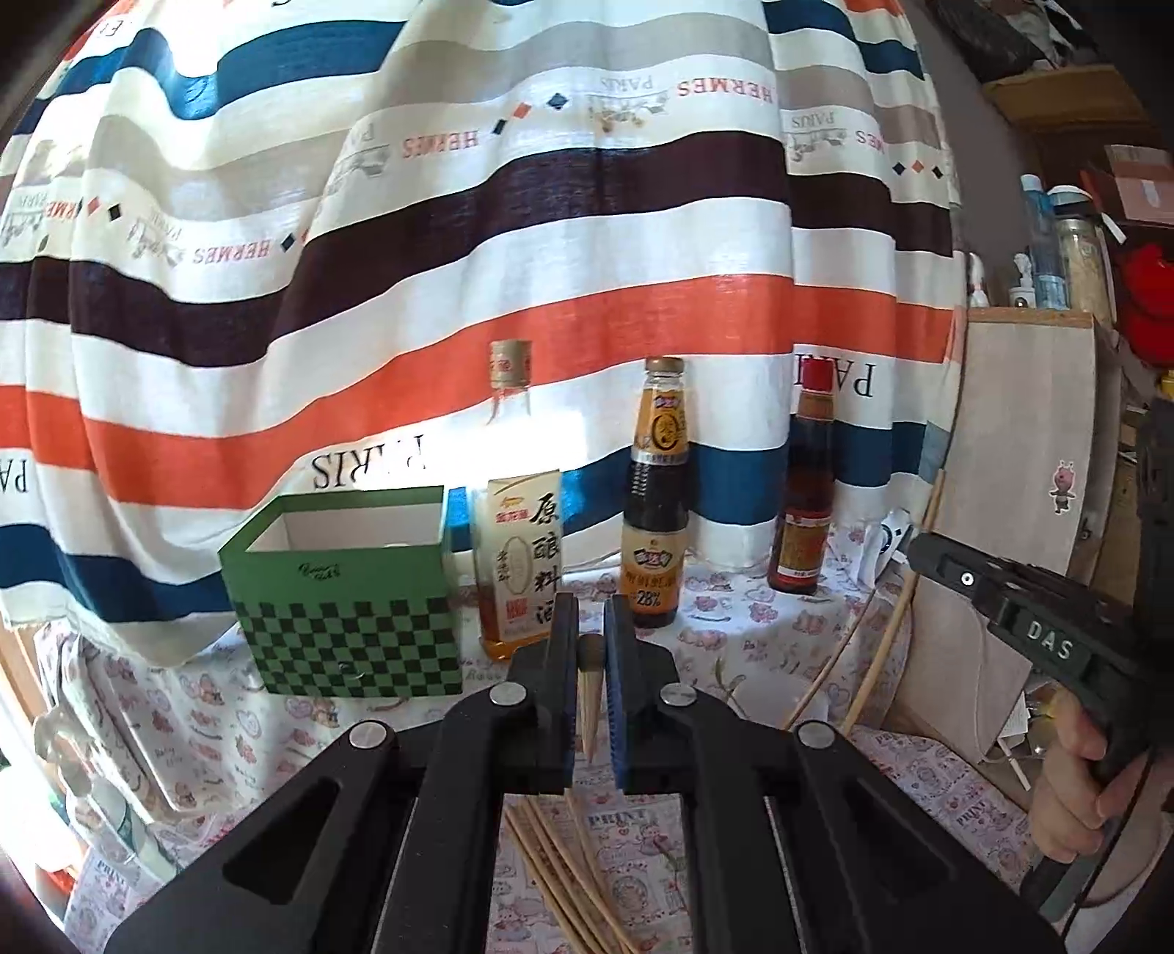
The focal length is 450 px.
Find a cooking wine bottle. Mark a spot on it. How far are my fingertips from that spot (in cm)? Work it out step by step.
Where the fingertips would meet: pixel (583, 607), depth: about 13.1 cm
Cooking wine bottle: pixel (518, 544), depth: about 33.4 cm
Ahead = object depth - fingertip depth = 33.4 - 13.1 = 20.3 cm
Right of the fingertips: about -4.9 cm
Down from the fingertips: about 0.5 cm
Total distance = sqrt(ahead^2 + right^2 + down^2) = sqrt(20.3^2 + (-4.9)^2 + 0.5^2) = 20.9 cm
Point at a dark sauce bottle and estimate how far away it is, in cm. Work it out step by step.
Pixel: (657, 514)
Opposite edges: (629, 490), (688, 494)
Size in pixels = sqrt((688 - 629)^2 + (494 - 490)^2) = 59 px
Real size: about 5.1 cm
Depth = focal length * real size / size in pixels = 450 * 5.1 / 59 = 38.9 cm
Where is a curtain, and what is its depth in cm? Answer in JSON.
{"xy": [514, 243], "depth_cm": 30.8}
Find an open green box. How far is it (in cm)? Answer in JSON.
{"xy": [345, 595], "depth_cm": 27.2}
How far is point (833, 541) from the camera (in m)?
0.521
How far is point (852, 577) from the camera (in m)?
0.478
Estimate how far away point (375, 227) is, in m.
0.265
